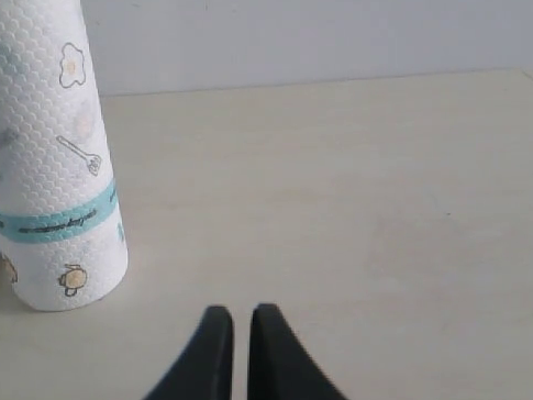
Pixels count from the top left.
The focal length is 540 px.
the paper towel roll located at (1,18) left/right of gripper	Left.
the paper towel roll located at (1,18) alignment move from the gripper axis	Left 4.6 inches / up 2.4 inches.
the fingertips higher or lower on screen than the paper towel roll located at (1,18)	Lower.
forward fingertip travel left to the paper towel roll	7.2 inches.
